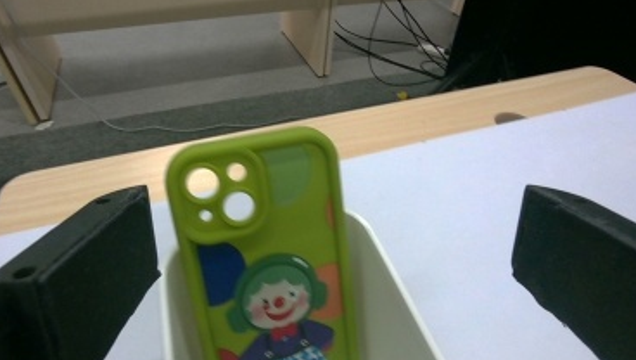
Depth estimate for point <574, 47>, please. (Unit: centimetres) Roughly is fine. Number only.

120

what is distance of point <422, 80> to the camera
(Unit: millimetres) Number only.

1822

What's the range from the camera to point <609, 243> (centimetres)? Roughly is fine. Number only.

7

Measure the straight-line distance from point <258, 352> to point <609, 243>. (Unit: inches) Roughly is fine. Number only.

6

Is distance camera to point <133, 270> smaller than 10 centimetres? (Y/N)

Y

